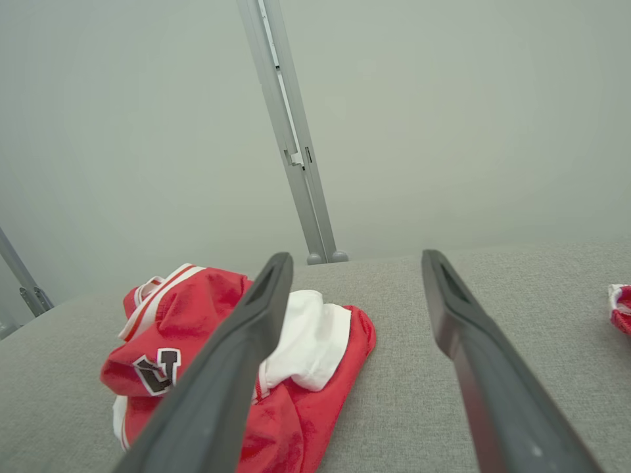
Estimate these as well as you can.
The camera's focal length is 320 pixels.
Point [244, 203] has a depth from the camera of 819 millimeters.
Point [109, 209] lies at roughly 931 millimeters from the camera.
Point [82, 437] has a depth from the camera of 298 millimeters.
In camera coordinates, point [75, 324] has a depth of 510 millimeters.
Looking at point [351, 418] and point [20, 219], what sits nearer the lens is point [351, 418].
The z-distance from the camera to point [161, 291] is 259 millimeters.
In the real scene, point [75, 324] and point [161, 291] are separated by 358 millimeters, point to point.
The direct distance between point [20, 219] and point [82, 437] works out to 1032 millimeters.
